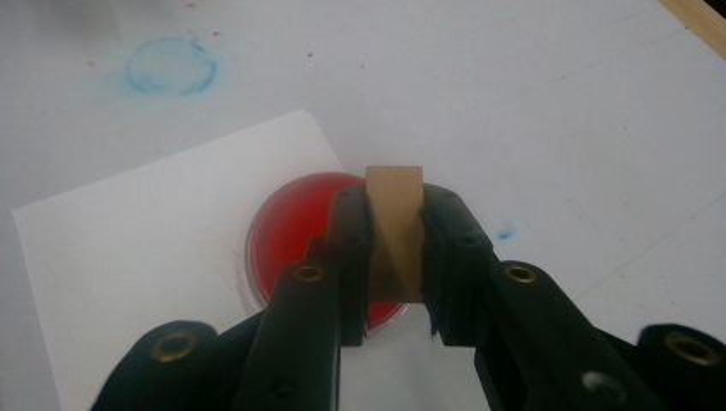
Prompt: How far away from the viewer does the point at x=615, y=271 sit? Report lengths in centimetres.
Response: 19.9 cm

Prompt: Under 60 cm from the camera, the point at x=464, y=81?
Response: Yes

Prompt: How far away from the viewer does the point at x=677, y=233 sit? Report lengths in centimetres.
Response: 21.6 cm

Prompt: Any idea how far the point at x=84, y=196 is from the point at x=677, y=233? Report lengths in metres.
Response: 0.318 m

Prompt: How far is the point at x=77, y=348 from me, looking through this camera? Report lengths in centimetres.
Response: 14.6 cm

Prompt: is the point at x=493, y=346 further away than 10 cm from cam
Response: No

